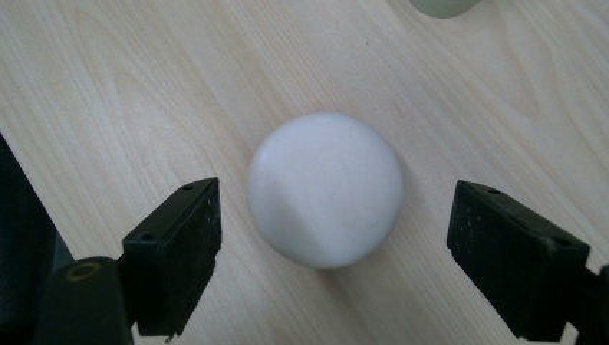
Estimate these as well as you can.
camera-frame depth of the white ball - 12.4 cm
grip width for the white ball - 6.1 cm
